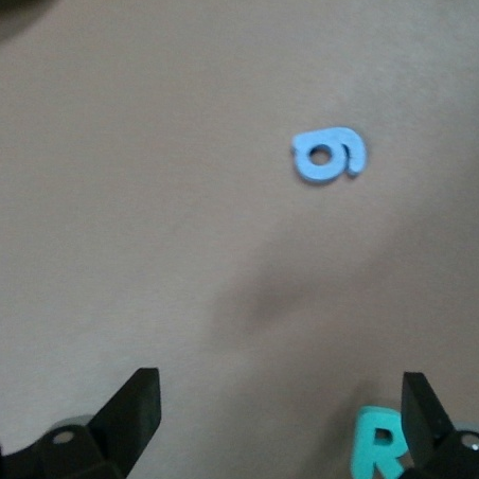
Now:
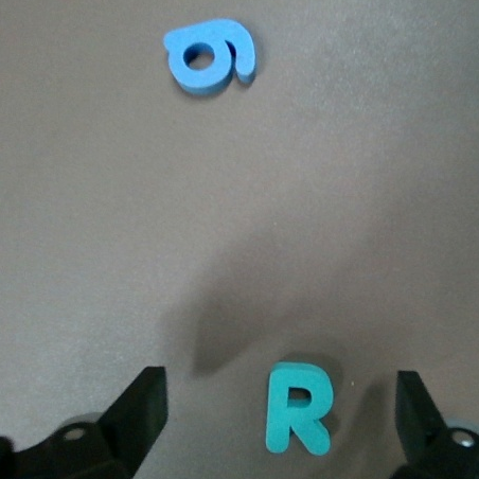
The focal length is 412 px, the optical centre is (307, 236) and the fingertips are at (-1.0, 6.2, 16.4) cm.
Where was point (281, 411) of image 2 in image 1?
[367, 448]
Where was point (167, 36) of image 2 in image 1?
[297, 137]
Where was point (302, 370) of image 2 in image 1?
[387, 414]
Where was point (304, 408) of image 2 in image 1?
[387, 447]
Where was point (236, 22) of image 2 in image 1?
[352, 130]
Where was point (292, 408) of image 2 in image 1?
[376, 446]
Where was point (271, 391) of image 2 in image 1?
[359, 430]
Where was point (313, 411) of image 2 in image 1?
[394, 450]
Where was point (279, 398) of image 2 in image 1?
[366, 437]
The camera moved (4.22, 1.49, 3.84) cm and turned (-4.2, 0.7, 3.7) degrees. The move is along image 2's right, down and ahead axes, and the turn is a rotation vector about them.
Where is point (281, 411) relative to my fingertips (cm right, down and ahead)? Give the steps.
In image 1: (367, 448)
Lens distortion: small
Corrected for the turn = (367, 448) rotated by (4.2, -0.7, -3.7) degrees = (372, 407)
Disparity in x = 372 - 281 = 91 px
Pixels from centre = 372 - 307 = 65 px
Depth = (focal length · move right - pixels from centre · move ahead) / disparity = (412 · 4.22 - 65 · 3.84) / 91 = (1738.64 - 249.6) / 91 = 1489.04 / 91 = 16.4 cm
Right of the camera = (x - centre x) · depth / focal length = (281 - 307) · 16.4 / 412 = -1.0 cm
Down from the camera = (y - centre y) · depth / focal length = (411 - 236) · 16.4 / 412 = 7.0 cm
From the fingertips = (right, down, depth) - fingertips = (-1.0, 7.0, 16.4) - (-1.0, 6.2, 16.4) = (0.0, 0.8, 0.0) cm
Between the fingers? yes
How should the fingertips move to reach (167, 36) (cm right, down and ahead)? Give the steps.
In image 1: (297, 137)
Lens distortion: small
Corrected for the turn = (297, 137) rotated by (4.2, -0.7, -3.7) degrees = (284, 105)
Disparity in x = 284 - 167 = 117 px
Pixels from centre = 284 - 307 = -23 px
Depth = (focal length · move right - pixels from centre · move ahead) / disparity = (412 · 4.22 - (-23) · 3.84) / 117 = (1738.64 - (-88.32)) / 117 = 1826.96 / 117 = 15.6 cm
Right of the camera = (x - centre x) · depth / focal length = (167 - 307) · 15.6 / 412 = -5.3 cm
Down from the camera = (y - centre y) · depth / focal length = (36 - 236) · 15.6 / 412 = -7.6 cm
From the fingertips = (right, down, depth) - fingertips = (-5.3, -7.6, 15.6) - (-1.0, 6.2, 16.4) = (-4.3, -13.8, -0.8) cm
Between the fingers? no
